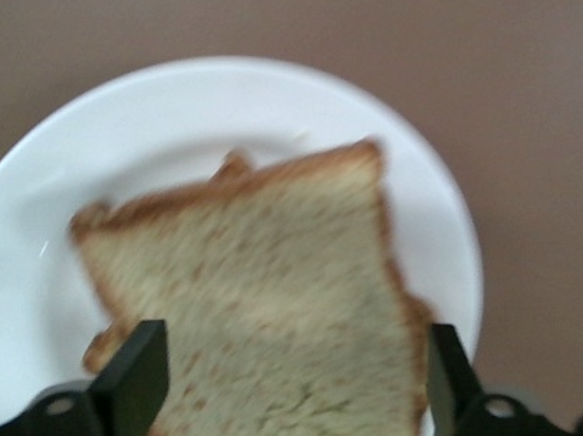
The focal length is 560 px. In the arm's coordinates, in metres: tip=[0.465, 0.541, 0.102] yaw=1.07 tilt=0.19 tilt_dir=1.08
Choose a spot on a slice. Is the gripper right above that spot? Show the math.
Slice: pixel (263, 300)
Going straight down, the gripper lands at: (286, 293)
Gap right in the image ≈ -0.009 m
Gap up in the image ≈ -0.003 m
Image right, in the arm's axes = (cos(yaw), sin(yaw)) = (cos(1.07), sin(1.07)) = (0.480, 0.877)
Image up, in the arm's axes = (-sin(yaw), cos(yaw)) = (-0.877, 0.480)
Move = gap right × image right + gap up × image up = -0.009 × (0.480, 0.877) + (-0.003) × (-0.877, 0.480) = (-0.002, -0.009) m
Goal = tip + move = (0.465, 0.541) + (-0.002, -0.009) = (0.463, 0.532) m
Length of the move = √((-0.002)² + (-0.009)²) = 0.009 m
Lined up (within 0.02 m)? 0.009 < 0.02, so yes
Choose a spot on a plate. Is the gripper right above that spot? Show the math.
Plate: pixel (12, 192)
Going straight down, the gripper lands at: (286, 293)
Gap right in the image ≈ -0.103 m
Gap up in the image ≈ 0.035 m
Image right, in the arm's axes = (cos(yaw), sin(yaw)) = (cos(1.07), sin(1.07)) = (0.480, 0.877)
Image up, in the arm's axes = (-sin(yaw), cos(yaw)) = (-0.877, 0.480)
Move = gap right × image right + gap up × image up = -0.103 × (0.480, 0.877) + 0.035 × (-0.877, 0.480) = (-0.080, -0.074) m
Goal = tip + move = (0.465, 0.541) + (-0.080, -0.074) = (0.385, 0.467) m
Length of the move = √((-0.080)² + (-0.074)²) = 0.109 m
Lined up (within 0.02 m)? 0.109 ≥ 0.02, so no
